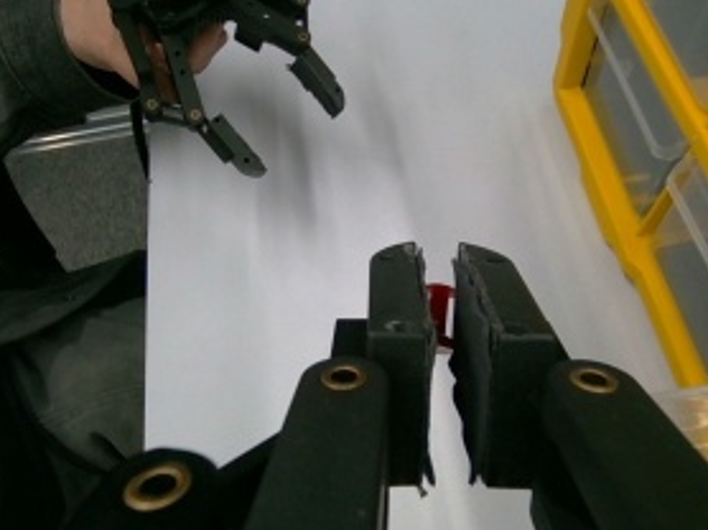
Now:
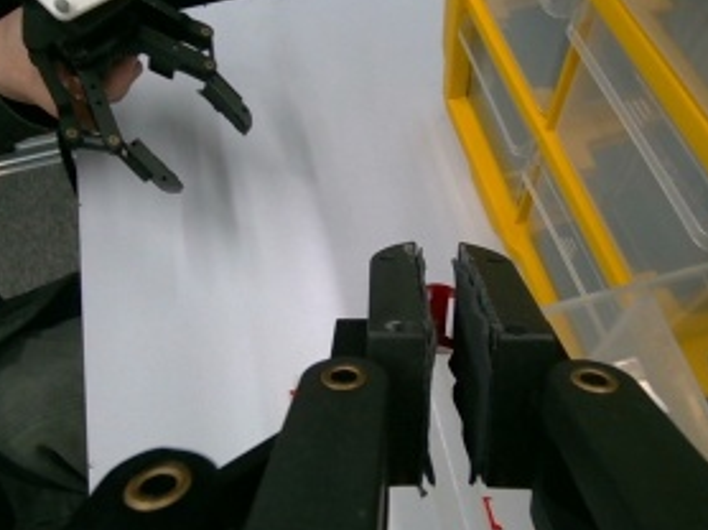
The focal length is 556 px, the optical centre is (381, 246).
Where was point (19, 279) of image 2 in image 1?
[81, 250]
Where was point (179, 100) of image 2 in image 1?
[262, 76]
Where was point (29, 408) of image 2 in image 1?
[85, 392]
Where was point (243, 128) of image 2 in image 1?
[333, 110]
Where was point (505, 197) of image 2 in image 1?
[624, 205]
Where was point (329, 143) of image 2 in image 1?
[420, 132]
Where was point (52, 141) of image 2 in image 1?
[126, 113]
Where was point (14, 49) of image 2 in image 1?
[96, 10]
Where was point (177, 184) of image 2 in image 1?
[260, 168]
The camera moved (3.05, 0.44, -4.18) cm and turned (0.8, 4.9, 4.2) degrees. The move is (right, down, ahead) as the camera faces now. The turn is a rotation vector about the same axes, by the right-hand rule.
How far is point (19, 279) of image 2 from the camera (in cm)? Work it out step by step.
Match in image 1: (81, 250)
Lens distortion: small
With the camera's turn undone = (81, 250) rotated by (-0.8, -4.9, -4.2) degrees = (18, 283)
Shift in y = 283 - 279 = 4 px, too small to triangulate
Estimated depth ≈ 110.1 cm
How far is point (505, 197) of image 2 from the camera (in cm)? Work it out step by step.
Match in image 1: (624, 205)
Lens distortion: small
With the camera's turn undone = (624, 205) rotated by (-0.8, -4.9, -4.2) degrees = (566, 199)
Shift in x = 566 - 505 = 61 px
Pixels from centre = 566 - 381 = 185 px
Depth = (focal length · move right - pixels from centre · move ahead) / shift = (556 · 3.05 - 185 · (-4.18)) / 61 = (1695.8 - (-773.3)) / 61 = 2469.1 / 61 = 40.5 cm
